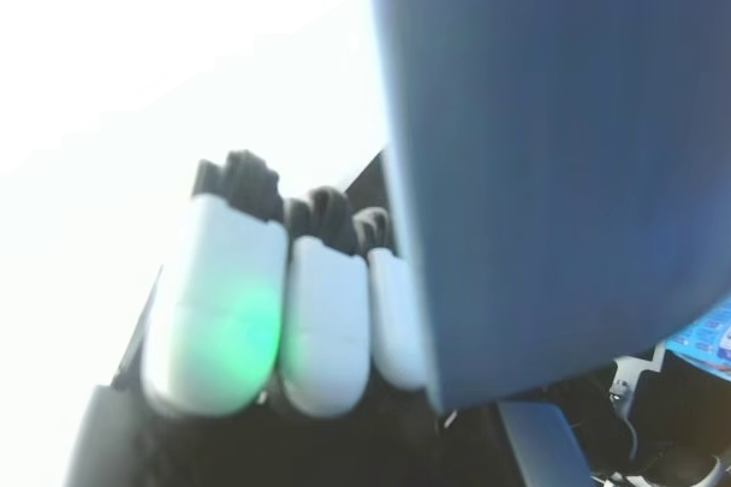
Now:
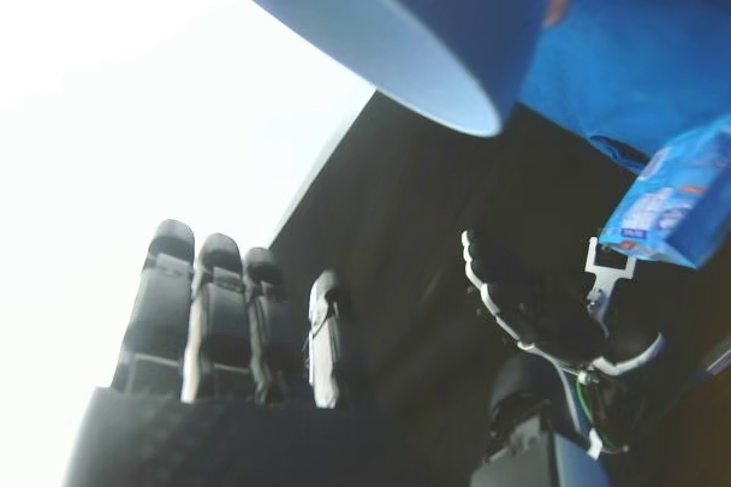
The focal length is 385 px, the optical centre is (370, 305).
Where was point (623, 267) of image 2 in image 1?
[651, 358]
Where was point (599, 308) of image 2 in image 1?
[623, 404]
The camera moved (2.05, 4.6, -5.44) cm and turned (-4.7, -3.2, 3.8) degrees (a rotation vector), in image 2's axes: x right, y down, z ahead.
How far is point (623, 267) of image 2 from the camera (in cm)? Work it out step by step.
In image 1: (651, 358)
Lens distortion: too large to triangulate
Depth ~ 40.4 cm
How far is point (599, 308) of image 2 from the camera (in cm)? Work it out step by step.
In image 1: (623, 404)
Lens distortion: too large to triangulate
Depth ~ 39.9 cm
